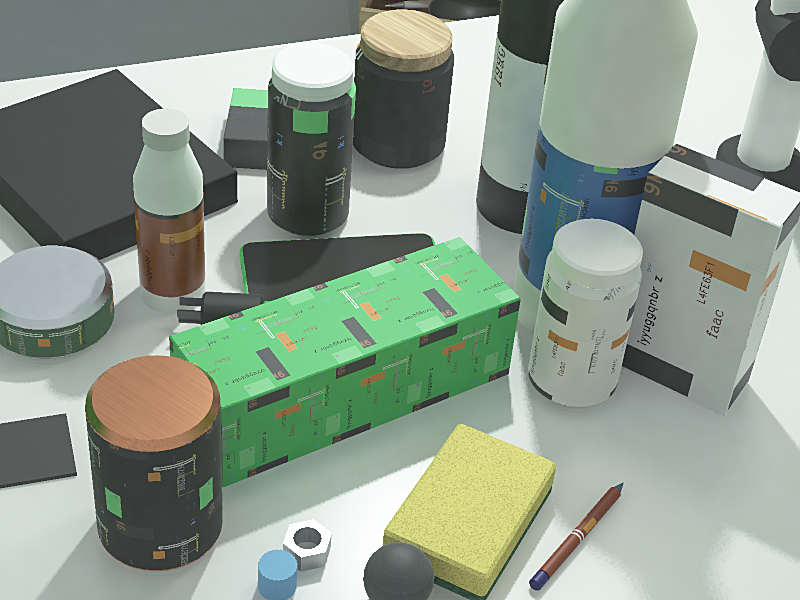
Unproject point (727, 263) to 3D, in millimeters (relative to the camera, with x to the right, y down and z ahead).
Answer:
(204, -23, 924)

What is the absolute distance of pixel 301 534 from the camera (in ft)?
2.901

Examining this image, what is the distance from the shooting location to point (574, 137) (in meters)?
0.930

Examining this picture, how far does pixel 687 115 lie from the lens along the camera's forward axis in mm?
1267

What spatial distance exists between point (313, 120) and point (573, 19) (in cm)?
21.9

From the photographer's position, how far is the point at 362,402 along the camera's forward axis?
0.941 metres

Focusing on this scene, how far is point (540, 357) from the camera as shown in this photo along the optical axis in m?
0.976

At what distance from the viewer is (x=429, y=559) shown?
86.1 cm

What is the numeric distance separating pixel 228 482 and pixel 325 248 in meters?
0.233

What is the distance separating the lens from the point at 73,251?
3.359 feet

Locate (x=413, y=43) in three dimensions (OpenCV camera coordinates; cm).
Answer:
(1.0, -19.4, 112.5)

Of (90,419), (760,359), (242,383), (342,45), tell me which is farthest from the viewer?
(342,45)

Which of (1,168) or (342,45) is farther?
(342,45)

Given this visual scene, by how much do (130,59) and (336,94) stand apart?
1.846m

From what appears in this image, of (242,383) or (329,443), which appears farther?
(329,443)

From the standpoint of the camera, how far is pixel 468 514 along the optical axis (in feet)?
2.888

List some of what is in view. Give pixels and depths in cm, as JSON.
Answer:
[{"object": "cap", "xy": [277, 575], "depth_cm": 84.5}, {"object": "jar", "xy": [585, 312], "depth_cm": 93.0}]

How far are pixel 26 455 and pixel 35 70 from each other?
194.2cm
